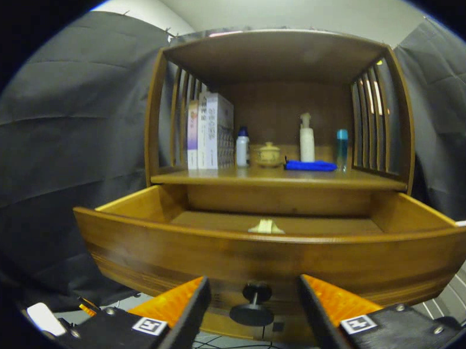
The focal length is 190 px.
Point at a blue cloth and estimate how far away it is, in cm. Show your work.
Location: (309, 165)
Opposite edges: (285, 164), (337, 166)
Size in the image = sqrt((337 - 285)^2 + (166 - 164)^2) = 52 px
Actual size ≈ 13.9 cm
Distance = focal length * actual size / size in the image = 190 * 13.9 / 52 = 50.8 cm
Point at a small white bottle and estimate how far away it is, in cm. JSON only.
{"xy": [242, 147], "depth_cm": 54.4}
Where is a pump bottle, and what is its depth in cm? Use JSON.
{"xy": [306, 138], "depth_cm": 54.4}
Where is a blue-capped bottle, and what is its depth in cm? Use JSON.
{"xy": [343, 149], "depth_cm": 52.7}
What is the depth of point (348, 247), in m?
0.128
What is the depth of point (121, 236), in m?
0.170
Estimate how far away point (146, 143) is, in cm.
34.4
